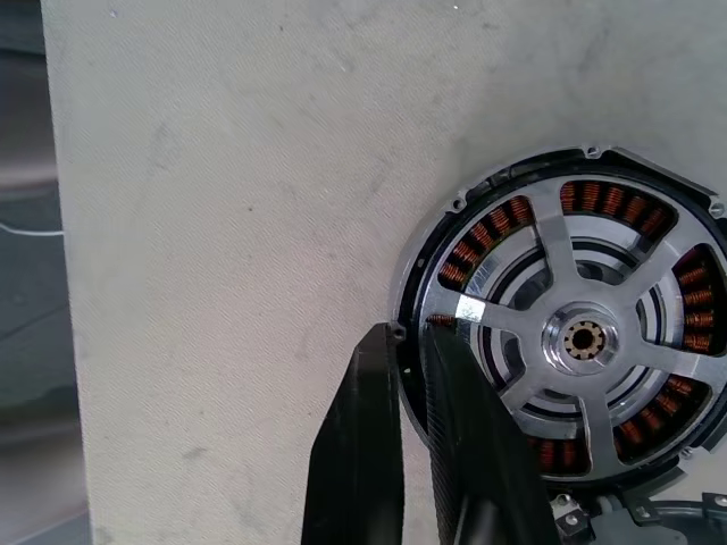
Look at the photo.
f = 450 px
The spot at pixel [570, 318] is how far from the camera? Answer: Somewhere near 0.100 meters.
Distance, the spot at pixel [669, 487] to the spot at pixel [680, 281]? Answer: Around 0.050 meters.
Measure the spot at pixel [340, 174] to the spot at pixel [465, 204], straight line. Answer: About 0.052 meters.
